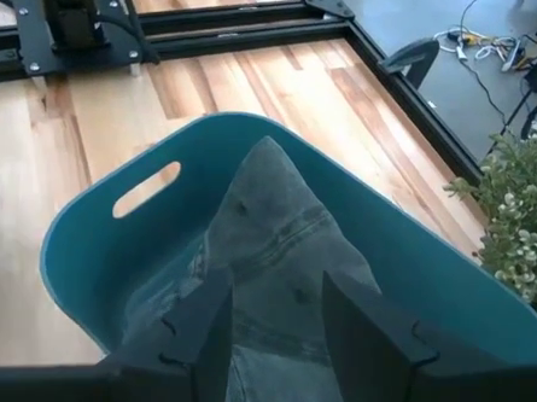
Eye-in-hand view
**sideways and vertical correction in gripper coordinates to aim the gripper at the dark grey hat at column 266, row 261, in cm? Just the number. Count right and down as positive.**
0.1, 5.0

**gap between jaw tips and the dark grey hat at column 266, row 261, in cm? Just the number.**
12.5

